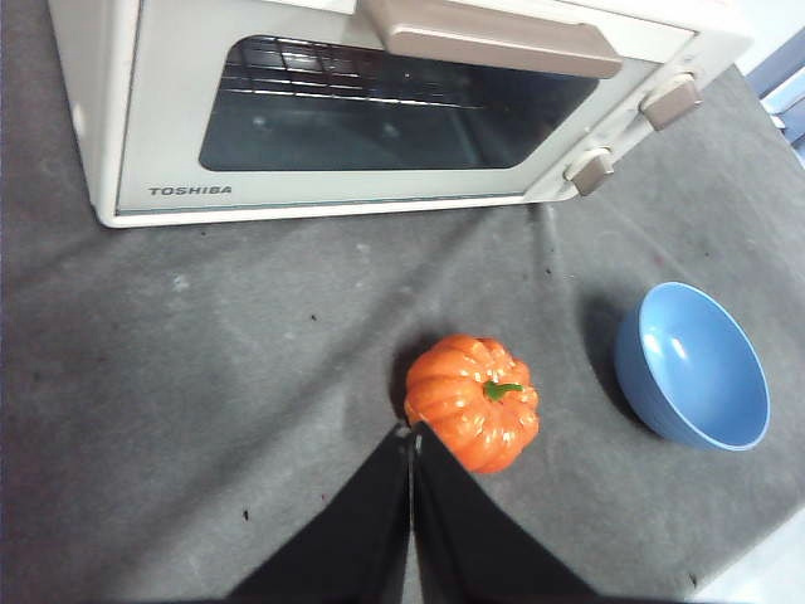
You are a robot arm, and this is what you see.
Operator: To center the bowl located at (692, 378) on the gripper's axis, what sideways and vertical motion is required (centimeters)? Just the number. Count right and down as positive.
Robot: (24.1, 16.2)
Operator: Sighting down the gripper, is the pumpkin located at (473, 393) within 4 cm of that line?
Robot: No.
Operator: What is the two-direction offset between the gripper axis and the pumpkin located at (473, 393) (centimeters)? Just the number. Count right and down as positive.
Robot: (3.6, 9.4)
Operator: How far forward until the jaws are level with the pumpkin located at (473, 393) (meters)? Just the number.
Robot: 0.177
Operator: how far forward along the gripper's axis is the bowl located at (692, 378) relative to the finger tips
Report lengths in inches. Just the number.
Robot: 12.8
